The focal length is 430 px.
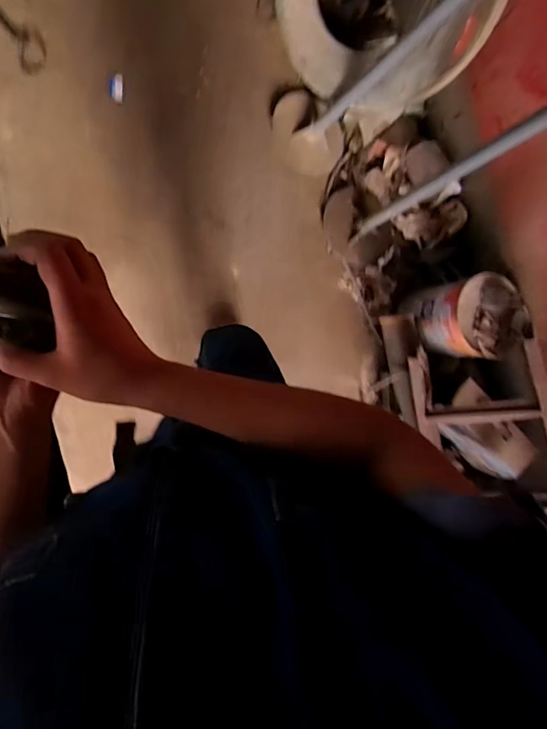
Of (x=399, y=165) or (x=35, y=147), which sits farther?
(x=399, y=165)

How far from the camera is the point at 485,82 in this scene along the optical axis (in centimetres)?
122.2

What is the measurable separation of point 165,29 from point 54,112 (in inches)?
17.39

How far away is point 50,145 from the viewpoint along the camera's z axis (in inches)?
49.26

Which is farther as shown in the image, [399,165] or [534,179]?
[399,165]

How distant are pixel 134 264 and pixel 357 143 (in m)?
0.87

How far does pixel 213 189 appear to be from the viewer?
4.547 feet

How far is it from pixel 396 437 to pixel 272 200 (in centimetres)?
124.5

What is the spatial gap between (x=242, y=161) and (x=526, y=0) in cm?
85.0

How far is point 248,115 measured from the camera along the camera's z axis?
1.39 metres

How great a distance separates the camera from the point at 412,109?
1.43 m

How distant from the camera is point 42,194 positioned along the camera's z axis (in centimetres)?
125.6

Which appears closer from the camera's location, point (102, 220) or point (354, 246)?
point (102, 220)

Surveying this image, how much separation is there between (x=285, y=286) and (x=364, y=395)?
0.47 meters

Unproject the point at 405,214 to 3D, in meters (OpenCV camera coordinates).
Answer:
(0.447, -0.509, 1.442)

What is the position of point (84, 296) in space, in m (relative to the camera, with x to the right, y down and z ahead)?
(-0.138, -0.050, 0.314)

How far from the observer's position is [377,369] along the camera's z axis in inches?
59.93

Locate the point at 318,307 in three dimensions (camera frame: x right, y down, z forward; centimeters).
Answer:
(15.2, -19.6, 145.3)

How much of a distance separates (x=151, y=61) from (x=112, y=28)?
0.462 ft

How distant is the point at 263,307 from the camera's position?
1.40 metres

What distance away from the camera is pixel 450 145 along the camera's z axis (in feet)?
4.62
